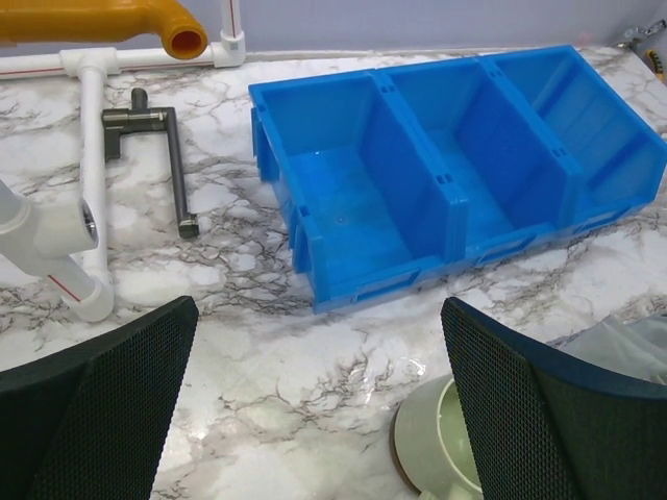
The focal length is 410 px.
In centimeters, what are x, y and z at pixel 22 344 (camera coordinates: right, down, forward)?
(-29.6, 8.4, 37.9)

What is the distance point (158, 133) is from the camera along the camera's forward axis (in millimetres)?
528

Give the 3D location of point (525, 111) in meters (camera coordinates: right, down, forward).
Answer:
(0.222, -0.169, 0.477)

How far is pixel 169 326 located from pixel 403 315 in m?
0.35

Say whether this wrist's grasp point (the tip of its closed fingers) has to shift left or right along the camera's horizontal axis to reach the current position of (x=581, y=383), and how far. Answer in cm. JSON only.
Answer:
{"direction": "right", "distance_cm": 5.0}

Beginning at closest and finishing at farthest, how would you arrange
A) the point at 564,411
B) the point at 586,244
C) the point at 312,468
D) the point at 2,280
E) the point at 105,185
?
1. the point at 564,411
2. the point at 312,468
3. the point at 2,280
4. the point at 105,185
5. the point at 586,244

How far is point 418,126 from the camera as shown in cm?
43.8

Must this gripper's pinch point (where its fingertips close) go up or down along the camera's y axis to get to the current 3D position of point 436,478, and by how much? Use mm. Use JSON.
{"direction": "down", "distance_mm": 144}

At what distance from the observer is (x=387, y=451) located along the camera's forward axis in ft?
1.24

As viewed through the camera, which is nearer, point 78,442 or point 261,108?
point 78,442

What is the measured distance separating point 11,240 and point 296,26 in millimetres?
520

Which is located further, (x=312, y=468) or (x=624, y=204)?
(x=624, y=204)

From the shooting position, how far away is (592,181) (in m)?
0.57

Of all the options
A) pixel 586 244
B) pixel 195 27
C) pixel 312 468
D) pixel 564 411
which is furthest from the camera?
pixel 586 244

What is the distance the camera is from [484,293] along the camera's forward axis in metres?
0.48

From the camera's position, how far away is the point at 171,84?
577 mm

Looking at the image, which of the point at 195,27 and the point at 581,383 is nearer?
the point at 581,383

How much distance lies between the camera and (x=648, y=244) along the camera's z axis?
1.815 feet

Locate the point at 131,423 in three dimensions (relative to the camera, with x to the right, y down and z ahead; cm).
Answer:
(-5.3, 4.3, 10.4)

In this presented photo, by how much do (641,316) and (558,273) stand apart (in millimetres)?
109

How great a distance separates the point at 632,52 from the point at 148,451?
104.5cm

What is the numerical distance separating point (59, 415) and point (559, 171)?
486 mm

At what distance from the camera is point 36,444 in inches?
2.82

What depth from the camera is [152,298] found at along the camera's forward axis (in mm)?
419

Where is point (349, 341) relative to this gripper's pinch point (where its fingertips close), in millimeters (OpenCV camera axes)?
(20, 71, 277)

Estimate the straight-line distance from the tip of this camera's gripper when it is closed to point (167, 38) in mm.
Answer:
139

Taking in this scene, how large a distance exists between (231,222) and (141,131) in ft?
0.60
